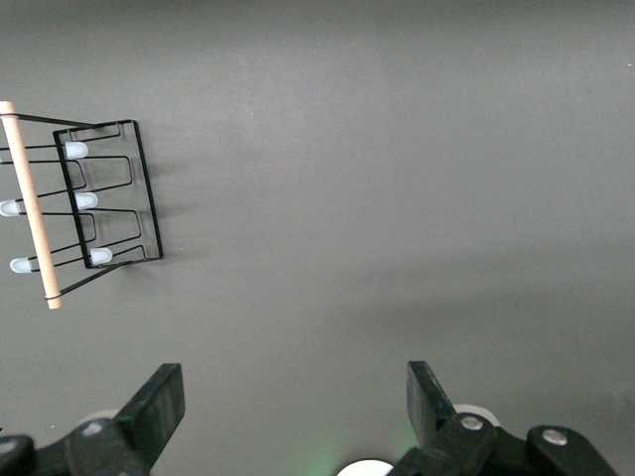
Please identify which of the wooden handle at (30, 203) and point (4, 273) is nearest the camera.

wooden handle at (30, 203)

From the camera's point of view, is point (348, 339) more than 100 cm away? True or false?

False.

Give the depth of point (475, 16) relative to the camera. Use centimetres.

57

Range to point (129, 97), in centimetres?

60

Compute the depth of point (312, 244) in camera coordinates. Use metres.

0.64

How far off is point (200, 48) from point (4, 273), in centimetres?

51

